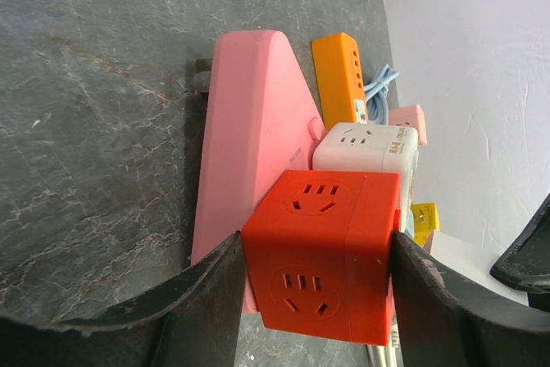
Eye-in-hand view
Which way must the camera pan, right or left, for the white charger to arrive at the middle of the frame?
=> Right.
If the screen darkens row by row starting at the bottom, which of the red cube socket or the white charger goes dark first?
=> The red cube socket.
Considering only the white charger and the red cube socket, is the white charger in the foreground or the background?
=> The background.
If a scanner read this picture from top to bottom, which of the red cube socket or the white charger would get scanned first?
=> The white charger.
